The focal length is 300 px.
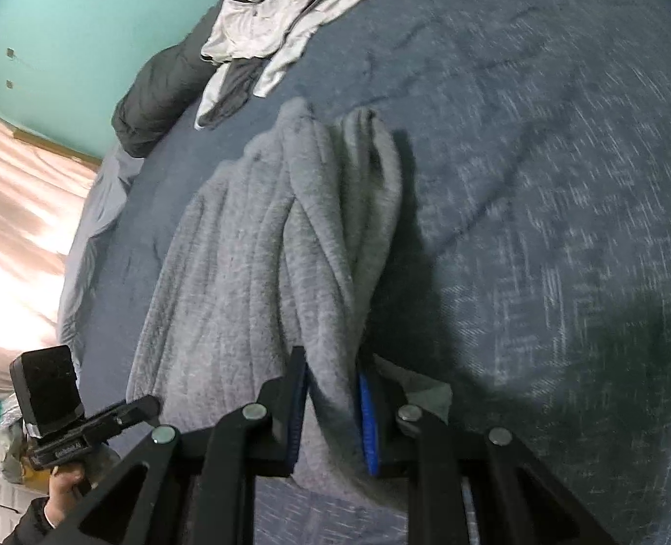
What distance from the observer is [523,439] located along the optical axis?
111 millimetres

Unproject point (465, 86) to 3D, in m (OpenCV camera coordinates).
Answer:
(0.109, -0.156, 0.196)

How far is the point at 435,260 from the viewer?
0.574 ft

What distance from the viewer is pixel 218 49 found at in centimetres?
55.3

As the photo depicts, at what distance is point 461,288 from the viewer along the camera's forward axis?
160mm

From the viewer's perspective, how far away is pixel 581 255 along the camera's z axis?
0.120 m

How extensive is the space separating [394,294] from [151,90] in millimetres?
1076

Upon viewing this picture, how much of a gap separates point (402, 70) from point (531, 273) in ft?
0.797

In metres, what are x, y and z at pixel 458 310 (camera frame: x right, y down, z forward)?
(0.070, 0.021, 0.157)

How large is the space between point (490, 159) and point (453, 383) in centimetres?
14.2

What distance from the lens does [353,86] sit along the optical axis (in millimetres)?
291

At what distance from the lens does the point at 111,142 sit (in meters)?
1.339

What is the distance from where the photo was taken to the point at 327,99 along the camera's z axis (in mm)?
313

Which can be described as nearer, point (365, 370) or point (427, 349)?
point (365, 370)

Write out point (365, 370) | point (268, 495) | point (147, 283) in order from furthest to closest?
point (147, 283) > point (268, 495) > point (365, 370)

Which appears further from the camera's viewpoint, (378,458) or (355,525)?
(355,525)

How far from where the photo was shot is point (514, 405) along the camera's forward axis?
12.1 cm

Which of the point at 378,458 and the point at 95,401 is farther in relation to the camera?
the point at 95,401

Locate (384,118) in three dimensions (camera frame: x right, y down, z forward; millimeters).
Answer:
(45, -140, 241)

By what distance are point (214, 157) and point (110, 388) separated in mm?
536

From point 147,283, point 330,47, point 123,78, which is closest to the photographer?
point 330,47

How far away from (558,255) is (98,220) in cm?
140.3

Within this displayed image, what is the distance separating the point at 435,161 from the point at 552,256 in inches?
4.18
